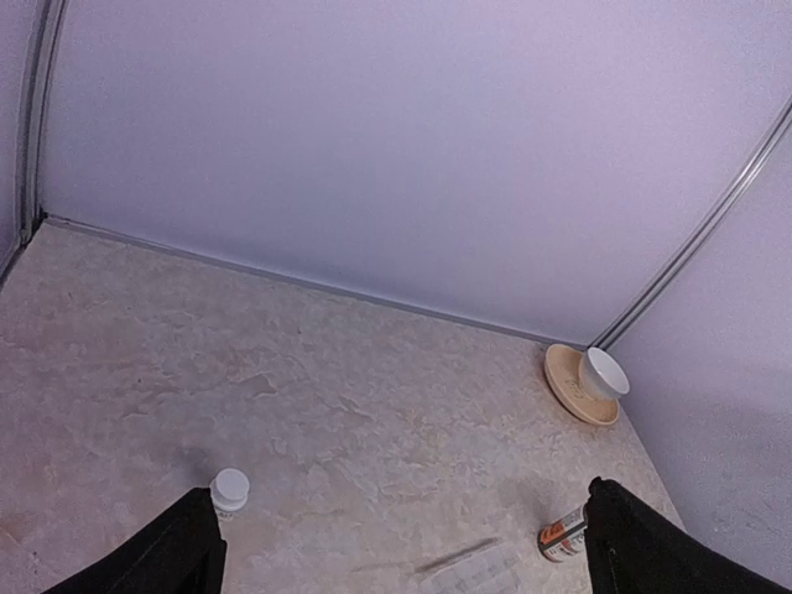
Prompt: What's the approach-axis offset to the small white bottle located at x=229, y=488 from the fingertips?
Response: 15.1 centimetres

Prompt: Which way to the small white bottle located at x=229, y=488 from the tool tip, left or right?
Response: left

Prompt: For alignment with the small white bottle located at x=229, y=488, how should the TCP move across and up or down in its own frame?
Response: 13.5 centimetres to the left and 18.7 centimetres down

